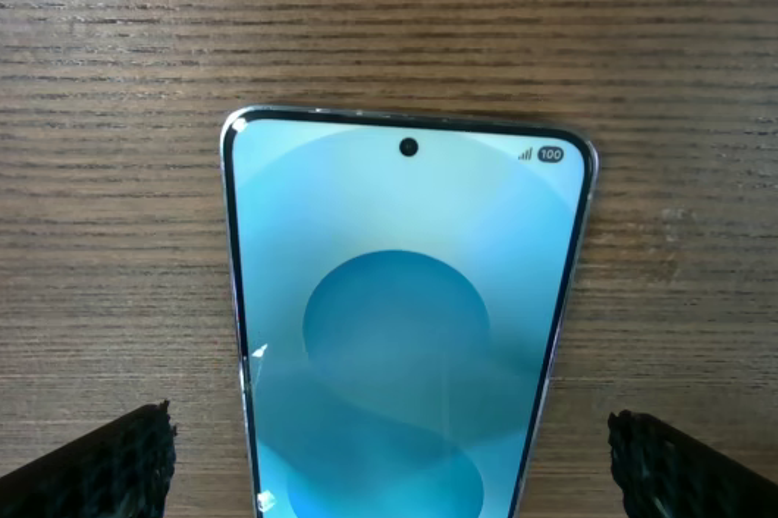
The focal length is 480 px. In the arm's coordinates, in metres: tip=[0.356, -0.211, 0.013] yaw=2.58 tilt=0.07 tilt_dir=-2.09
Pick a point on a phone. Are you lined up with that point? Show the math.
Phone: at (402, 323)
Where the gripper would land: (399, 383)
Gap right in the picture: about 0.000 m
Gap up in the picture: about 0.017 m
Picture right, in the arm's axes = (cos(yaw), sin(yaw)) = (cos(2.58), sin(2.58)) = (-0.846, 0.533)
Picture up, in the arm's axes = (-sin(yaw), cos(yaw)) = (-0.533, -0.846)
Move = gap right * picture right + gap up * picture up = 0.000 * (-0.846, 0.533) + 0.017 * (-0.533, -0.846) = (-0.009, -0.014) m
Target = tip + move = (0.356, -0.211) + (-0.009, -0.014) = (0.347, -0.225) m
Distance to move = sqrt((-0.009)^2 + (-0.014)^2) = 0.017 m
Lined up (within 0.02 m)? 0.017 < 0.02, so yes
